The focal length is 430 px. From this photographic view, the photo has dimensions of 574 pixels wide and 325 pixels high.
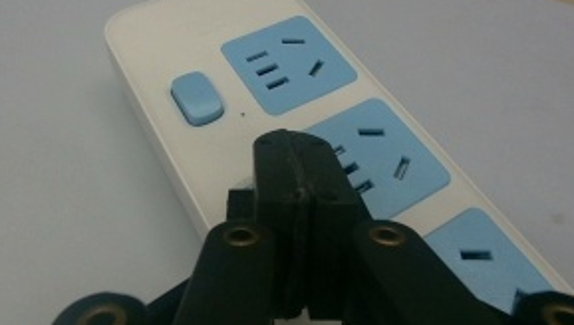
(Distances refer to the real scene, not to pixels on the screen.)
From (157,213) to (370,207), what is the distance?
0.07 m

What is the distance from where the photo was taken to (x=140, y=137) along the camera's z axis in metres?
0.15

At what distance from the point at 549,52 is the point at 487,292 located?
139 millimetres

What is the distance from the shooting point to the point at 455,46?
19.4cm

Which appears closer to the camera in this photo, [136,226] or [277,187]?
[277,187]

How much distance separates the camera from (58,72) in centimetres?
16.5

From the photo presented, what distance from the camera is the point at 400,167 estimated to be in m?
0.12

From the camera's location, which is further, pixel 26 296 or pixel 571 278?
pixel 571 278

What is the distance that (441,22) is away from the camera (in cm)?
20.2

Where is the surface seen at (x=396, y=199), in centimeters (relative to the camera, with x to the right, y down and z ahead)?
(2.8, 1.0, 11.7)

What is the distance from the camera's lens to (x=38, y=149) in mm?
147

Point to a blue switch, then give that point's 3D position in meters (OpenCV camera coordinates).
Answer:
(197,98), at (-0.026, -0.019, 0.125)

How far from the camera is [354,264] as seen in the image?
7.1 centimetres

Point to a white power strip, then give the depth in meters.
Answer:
(257, 96), 0.130 meters

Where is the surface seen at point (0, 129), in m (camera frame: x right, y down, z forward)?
(-0.105, -0.012, 0.149)

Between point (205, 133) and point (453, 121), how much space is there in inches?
3.97

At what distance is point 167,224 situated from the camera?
138 millimetres

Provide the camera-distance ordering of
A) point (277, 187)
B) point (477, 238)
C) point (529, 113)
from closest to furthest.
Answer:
point (277, 187) → point (477, 238) → point (529, 113)

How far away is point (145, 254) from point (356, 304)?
81 mm
